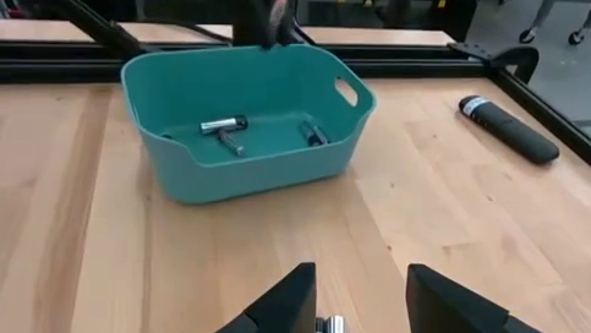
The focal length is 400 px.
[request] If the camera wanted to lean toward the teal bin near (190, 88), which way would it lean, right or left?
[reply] Left.
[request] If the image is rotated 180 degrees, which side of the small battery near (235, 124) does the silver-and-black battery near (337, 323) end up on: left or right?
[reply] Left.
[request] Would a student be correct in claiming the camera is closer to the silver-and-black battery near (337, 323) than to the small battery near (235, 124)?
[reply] Yes.
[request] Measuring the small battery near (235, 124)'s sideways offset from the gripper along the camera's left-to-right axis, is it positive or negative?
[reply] Negative.
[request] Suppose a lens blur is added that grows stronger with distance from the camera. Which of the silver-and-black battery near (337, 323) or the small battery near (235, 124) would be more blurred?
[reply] The small battery.
